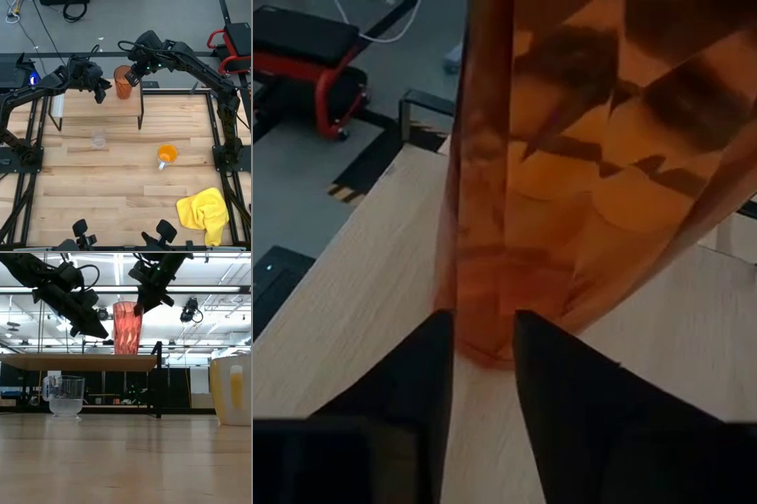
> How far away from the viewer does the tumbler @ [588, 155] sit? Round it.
11 cm
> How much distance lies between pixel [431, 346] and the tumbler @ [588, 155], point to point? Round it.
6 cm
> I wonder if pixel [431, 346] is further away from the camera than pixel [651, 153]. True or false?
False
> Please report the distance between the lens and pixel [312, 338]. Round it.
17 cm
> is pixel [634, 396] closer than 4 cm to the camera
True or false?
False
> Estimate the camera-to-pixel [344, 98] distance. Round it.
158 cm
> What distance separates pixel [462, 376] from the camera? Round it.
18 cm
